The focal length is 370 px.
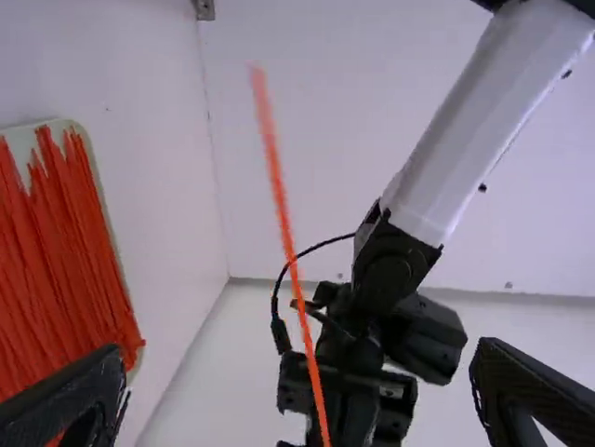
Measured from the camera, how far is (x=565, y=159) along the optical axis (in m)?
0.746

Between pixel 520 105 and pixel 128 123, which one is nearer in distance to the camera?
pixel 520 105

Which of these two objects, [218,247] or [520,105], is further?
[218,247]

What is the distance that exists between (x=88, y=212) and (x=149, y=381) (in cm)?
32.5

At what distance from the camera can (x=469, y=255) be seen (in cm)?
86.7

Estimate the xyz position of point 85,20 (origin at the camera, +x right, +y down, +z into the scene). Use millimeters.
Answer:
(-252, -245, 428)

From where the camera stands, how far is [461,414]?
25.32 inches

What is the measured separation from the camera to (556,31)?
0.749 ft

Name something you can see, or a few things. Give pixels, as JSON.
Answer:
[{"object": "cable tie", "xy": [284, 224]}]

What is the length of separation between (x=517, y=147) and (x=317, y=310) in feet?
2.089

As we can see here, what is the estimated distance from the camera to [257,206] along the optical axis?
2.915ft

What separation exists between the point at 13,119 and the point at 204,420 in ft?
1.768

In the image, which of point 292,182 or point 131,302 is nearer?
point 131,302

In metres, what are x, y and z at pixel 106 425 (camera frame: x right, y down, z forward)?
(-0.046, 0.047, 0.086)

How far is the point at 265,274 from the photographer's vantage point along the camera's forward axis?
0.979m

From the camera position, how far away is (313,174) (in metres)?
0.836

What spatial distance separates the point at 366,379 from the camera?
0.261 m

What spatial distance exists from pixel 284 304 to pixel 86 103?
63.8 cm
